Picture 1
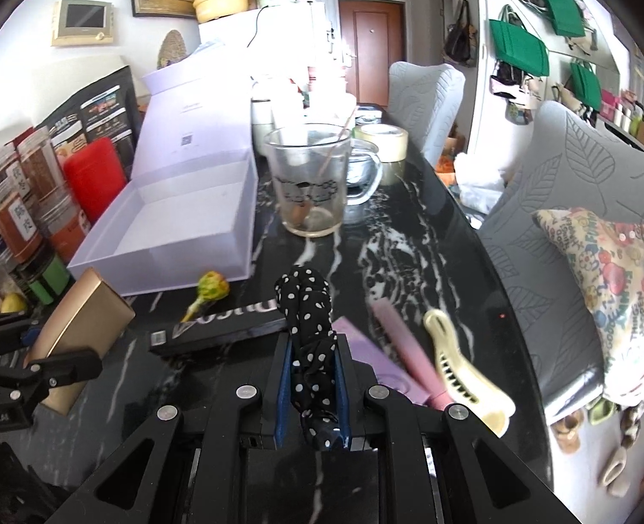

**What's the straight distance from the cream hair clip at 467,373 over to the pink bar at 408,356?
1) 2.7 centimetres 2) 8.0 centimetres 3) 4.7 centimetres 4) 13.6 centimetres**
3

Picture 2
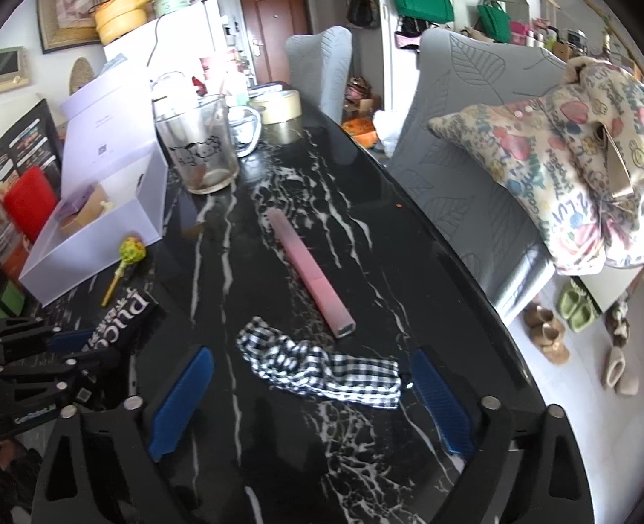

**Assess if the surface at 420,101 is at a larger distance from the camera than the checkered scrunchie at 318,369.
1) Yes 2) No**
1

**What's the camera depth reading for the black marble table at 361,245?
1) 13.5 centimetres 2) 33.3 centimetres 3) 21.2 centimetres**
3

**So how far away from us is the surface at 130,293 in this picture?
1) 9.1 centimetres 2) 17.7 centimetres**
2

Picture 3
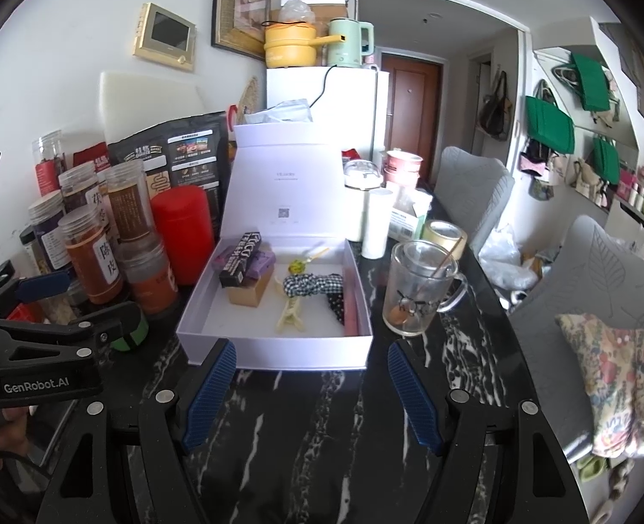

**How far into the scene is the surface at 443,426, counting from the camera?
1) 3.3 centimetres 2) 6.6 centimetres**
2

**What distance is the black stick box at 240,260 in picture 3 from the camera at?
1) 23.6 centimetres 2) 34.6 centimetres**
2

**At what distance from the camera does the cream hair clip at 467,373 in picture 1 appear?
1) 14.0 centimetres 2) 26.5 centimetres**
1

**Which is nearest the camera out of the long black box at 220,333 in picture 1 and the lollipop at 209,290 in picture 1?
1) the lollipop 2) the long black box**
2

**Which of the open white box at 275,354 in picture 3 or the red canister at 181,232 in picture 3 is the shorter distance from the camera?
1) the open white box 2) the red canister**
1

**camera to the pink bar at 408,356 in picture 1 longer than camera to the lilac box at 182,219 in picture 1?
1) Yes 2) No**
2

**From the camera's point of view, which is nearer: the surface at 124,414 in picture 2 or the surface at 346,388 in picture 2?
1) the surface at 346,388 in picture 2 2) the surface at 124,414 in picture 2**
2

